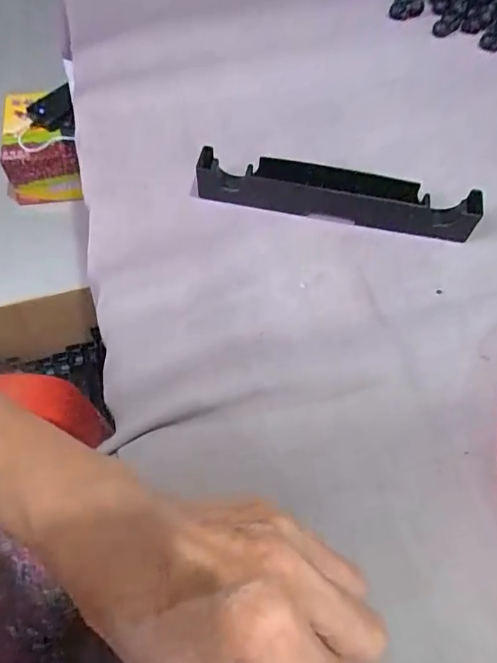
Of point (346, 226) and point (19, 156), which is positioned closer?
point (346, 226)

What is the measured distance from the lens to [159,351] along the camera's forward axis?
1.036 ft

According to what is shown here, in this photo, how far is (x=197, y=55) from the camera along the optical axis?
0.47 m

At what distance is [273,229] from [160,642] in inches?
10.52

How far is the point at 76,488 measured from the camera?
203 millimetres

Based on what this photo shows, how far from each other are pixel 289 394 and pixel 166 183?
199mm

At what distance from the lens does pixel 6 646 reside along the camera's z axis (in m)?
0.27

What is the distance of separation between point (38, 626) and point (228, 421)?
0.536 feet

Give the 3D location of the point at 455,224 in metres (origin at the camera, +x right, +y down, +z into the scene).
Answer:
(0.146, -0.076, 0.355)

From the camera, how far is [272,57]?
46.6 cm

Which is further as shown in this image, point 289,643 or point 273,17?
point 273,17

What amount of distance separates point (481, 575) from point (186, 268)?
250mm

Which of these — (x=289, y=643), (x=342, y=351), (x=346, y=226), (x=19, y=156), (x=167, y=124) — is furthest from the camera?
(x=19, y=156)

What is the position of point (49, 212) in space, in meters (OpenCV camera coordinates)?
(-0.440, -0.264, 1.111)

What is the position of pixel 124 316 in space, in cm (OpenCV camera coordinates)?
(-8.2, -1.0, 33.4)

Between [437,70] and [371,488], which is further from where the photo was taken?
[437,70]

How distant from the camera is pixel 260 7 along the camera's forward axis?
1.674 feet

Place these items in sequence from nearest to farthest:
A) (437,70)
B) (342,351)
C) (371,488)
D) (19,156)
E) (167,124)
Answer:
(371,488), (342,351), (167,124), (437,70), (19,156)

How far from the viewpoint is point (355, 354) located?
0.31m

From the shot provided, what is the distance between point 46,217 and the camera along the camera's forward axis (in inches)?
44.18

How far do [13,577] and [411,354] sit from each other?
0.28m

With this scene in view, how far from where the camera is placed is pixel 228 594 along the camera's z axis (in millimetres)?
175

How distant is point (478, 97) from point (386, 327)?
26.8 cm
